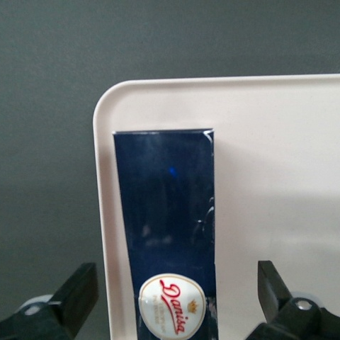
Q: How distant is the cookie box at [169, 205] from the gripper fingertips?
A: about 3.9 cm
